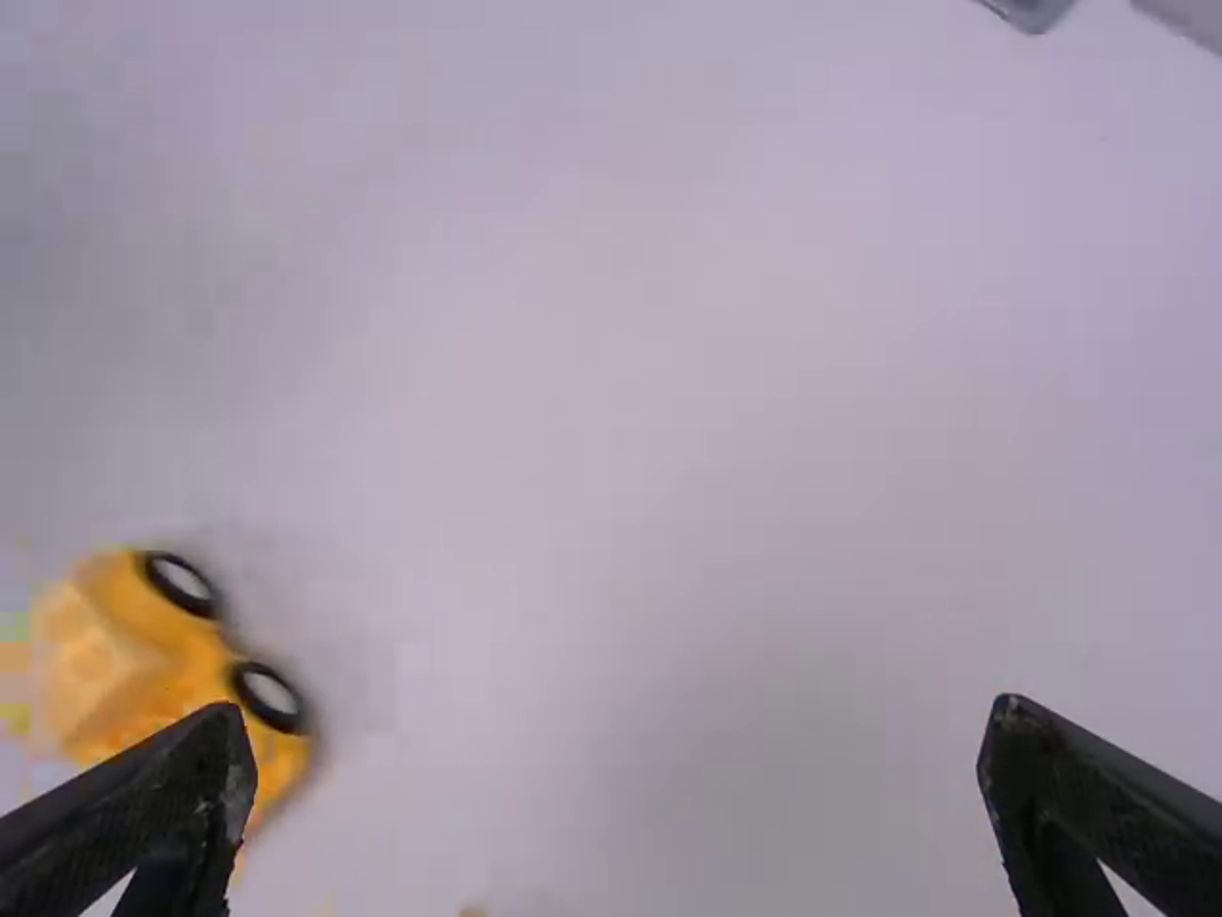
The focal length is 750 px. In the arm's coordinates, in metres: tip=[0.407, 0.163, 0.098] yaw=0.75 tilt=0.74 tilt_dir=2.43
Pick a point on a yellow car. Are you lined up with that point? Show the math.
Yellow car: pixel (134, 654)
Spot straight below the gripper: (667, 710)
Gap right in the picture ≈ -0.146 m
Gap up in the picture ≈ 0.016 m
Picture right, in the arm's axes = (cos(yaw), sin(yaw)) = (cos(0.75), sin(0.75)) = (0.732, 0.682)
Picture up, in the arm's axes = (-sin(yaw), cos(yaw)) = (-0.682, 0.732)
Move = gap right · picture right + gap up · picture up = -0.146 · (0.732, 0.682) + 0.016 · (-0.682, 0.732) = (-0.118, -0.088) m
Target = tip + move = (0.407, 0.163) + (-0.118, -0.088) = (0.289, 0.075) m
Length of the move = √((-0.118)² + (-0.088)²) = 0.147 m
Lined up (within 0.02 m)? 0.147 ≥ 0.02, so no
